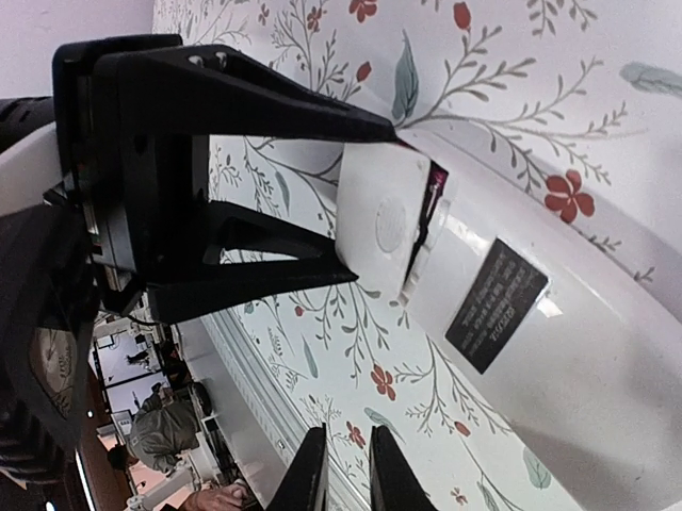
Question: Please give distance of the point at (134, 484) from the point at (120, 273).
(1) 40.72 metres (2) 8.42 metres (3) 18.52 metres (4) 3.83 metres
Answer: (4) 3.83 metres

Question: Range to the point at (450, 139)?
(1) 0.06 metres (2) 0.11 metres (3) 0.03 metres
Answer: (2) 0.11 metres

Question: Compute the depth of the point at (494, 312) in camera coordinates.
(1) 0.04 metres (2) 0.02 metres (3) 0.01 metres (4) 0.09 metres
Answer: (4) 0.09 metres

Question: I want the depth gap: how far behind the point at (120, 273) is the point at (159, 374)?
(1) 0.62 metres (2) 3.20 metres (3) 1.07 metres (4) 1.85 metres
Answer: (2) 3.20 metres

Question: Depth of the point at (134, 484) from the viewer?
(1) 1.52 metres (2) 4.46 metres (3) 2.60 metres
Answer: (3) 2.60 metres

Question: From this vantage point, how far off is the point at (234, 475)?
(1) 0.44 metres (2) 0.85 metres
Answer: (2) 0.85 metres

